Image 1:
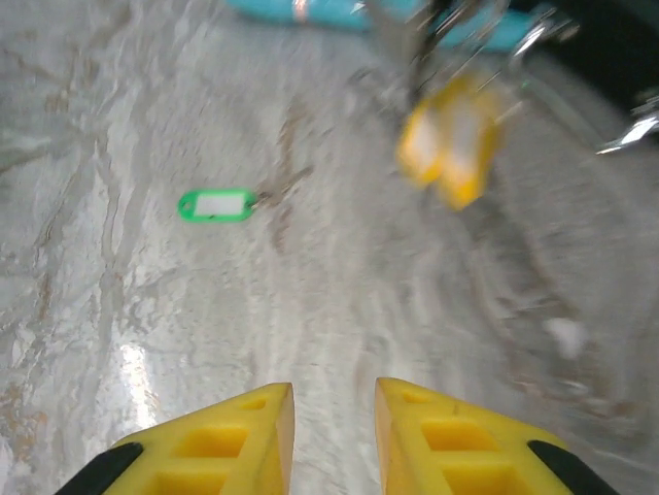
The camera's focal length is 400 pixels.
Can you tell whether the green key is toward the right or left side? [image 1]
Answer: left
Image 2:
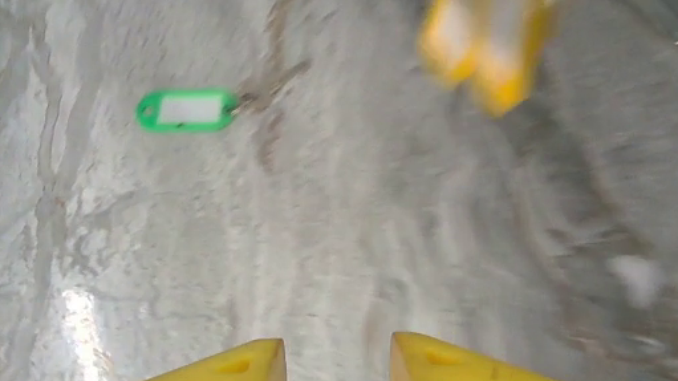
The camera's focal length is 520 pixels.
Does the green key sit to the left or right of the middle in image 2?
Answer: left
